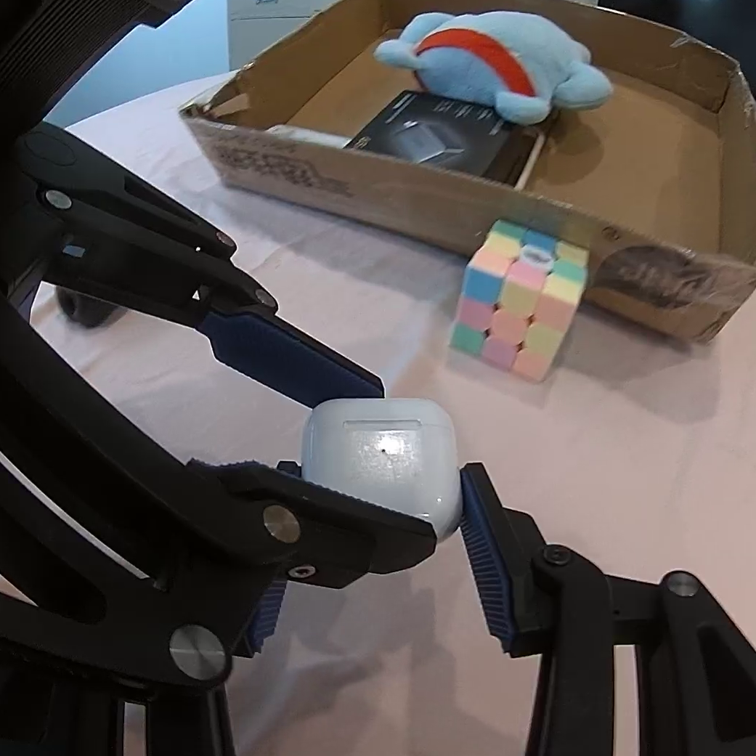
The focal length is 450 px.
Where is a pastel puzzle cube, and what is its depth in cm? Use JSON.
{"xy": [523, 285], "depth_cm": 20.4}
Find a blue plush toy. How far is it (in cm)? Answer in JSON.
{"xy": [515, 62], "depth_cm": 26.3}
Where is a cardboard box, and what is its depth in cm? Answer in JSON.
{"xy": [652, 181], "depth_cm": 31.3}
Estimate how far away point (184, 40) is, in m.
1.21
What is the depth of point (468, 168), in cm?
25.8
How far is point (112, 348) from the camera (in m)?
0.23
